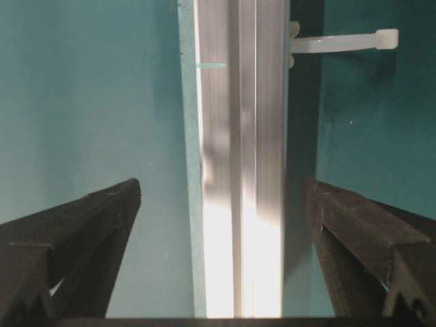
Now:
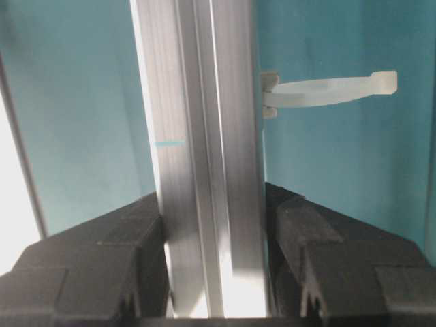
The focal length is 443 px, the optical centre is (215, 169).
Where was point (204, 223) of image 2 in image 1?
moved
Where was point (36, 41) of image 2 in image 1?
out of view
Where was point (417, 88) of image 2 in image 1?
out of view
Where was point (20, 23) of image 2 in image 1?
out of view
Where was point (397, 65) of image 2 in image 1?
out of view
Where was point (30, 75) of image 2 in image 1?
out of view
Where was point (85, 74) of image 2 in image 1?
out of view
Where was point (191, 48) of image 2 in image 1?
out of view
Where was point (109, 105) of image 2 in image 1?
out of view
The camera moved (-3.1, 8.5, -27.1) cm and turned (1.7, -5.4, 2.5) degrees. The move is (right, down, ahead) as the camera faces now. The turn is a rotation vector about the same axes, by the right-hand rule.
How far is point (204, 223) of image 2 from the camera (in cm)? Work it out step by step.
Same point in image 1: it moved, so can't triangulate
Depth: about 11.7 cm
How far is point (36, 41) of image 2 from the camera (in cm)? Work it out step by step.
Same point in image 1: out of view, so can't triangulate
Depth: about 47.3 cm
